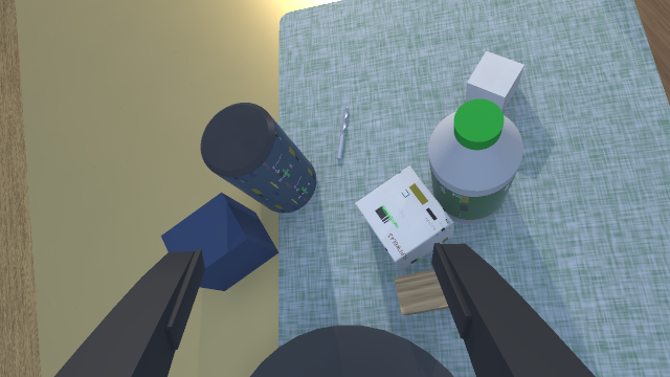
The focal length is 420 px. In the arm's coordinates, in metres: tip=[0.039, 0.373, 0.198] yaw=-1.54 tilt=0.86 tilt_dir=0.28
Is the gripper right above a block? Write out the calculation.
Block: pixel (420, 293)
Where the gripper would land if lowered straight down: (402, 301)
Error right in the picture ≈ 0.016 m
Error up in the picture ≈ 0.006 m
Picture right, in the arm's axes = (cos(yaw), sin(yaw)) = (cos(-1.54), sin(-1.54)) = (0.031, -1.000)
Picture up, in the arm's axes = (-sin(yaw), cos(yaw)) = (1.000, 0.031)
Move = error right × picture right + error up × picture up = 0.016 × (0.031, -1.000) + 0.006 × (1.000, 0.031) = (0.006, -0.016) m
Goal = tip + move = (0.039, 0.373) + (0.006, -0.016) = (0.045, 0.357) m
Distance to move = √(0.006² + (-0.016)²) = 0.017 m
Lined up (within 0.02 m)? 0.017 < 0.02, so yes
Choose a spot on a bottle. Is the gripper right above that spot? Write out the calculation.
Bottle: pixel (474, 160)
Where the gripper would land if lowered straight down: (402, 301)
Error right in the picture ≈ 0.065 m
Error up in the picture ≈ 0.083 m
Picture right, in the arm's axes = (cos(yaw), sin(yaw)) = (cos(-1.54), sin(-1.54)) = (0.031, -1.000)
Picture up, in the arm's axes = (-sin(yaw), cos(yaw)) = (1.000, 0.031)
Move = error right × picture right + error up × picture up = 0.065 × (0.031, -1.000) + 0.083 × (1.000, 0.031) = (0.085, -0.062) m
Goal = tip + move = (0.039, 0.373) + (0.085, -0.062) = (0.124, 0.311) m
Distance to move = √(0.085² + (-0.062)²) = 0.105 m
Lined up (within 0.02 m)? 0.105 ≥ 0.02, so no
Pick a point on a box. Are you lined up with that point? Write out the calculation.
Box: pixel (406, 218)
Where the gripper would land if lowered straight down: (402, 301)
Error right in the picture ≈ 0.012 m
Error up in the picture ≈ 0.065 m
Picture right, in the arm's axes = (cos(yaw), sin(yaw)) = (cos(-1.54), sin(-1.54)) = (0.031, -1.000)
Picture up, in the arm's axes = (-sin(yaw), cos(yaw)) = (1.000, 0.031)
Move = error right × picture right + error up × picture up = 0.012 × (0.031, -1.000) + 0.065 × (1.000, 0.031) = (0.065, -0.010) m
Goal = tip + move = (0.039, 0.373) + (0.065, -0.010) = (0.104, 0.363) m
Distance to move = √(0.065² + (-0.010)²) = 0.066 m
Lined up (within 0.02 m)? 0.066 ≥ 0.02, so no
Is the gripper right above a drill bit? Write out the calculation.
Drill bit: pixel (342, 135)
Where the gripper would land if lowered straight down: (402, 301)
Error right in the picture ≈ -0.050 m
Error up in the picture ≈ 0.175 m
Picture right, in the arm's axes = (cos(yaw), sin(yaw)) = (cos(-1.54), sin(-1.54)) = (0.031, -1.000)
Picture up, in the arm's axes = (-sin(yaw), cos(yaw)) = (1.000, 0.031)
Move = error right × picture right + error up × picture up = -0.050 × (0.031, -1.000) + 0.175 × (1.000, 0.031) = (0.173, 0.055) m
Goal = tip + move = (0.039, 0.373) + (0.173, 0.055) = (0.212, 0.428) m
Distance to move = √(0.173² + 0.055²) = 0.182 m
Lined up (within 0.02 m)? 0.182 ≥ 0.02, so no
